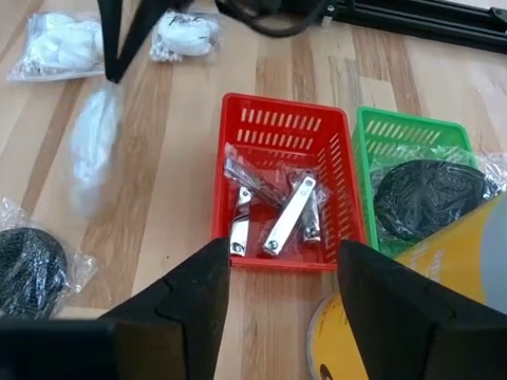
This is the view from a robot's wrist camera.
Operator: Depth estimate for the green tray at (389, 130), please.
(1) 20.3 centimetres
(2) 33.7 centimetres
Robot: 2
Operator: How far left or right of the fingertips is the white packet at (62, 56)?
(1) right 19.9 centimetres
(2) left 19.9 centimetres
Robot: 2
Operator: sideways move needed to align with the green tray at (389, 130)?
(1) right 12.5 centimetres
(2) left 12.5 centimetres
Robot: 1
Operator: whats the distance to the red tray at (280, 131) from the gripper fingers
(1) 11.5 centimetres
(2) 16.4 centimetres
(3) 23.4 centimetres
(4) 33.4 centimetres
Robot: 3
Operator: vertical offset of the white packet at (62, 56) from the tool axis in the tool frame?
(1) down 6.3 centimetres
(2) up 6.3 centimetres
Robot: 2
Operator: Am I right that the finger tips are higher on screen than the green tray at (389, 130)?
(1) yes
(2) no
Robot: 2
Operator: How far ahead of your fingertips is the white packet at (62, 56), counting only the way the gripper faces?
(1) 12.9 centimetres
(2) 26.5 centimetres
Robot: 2
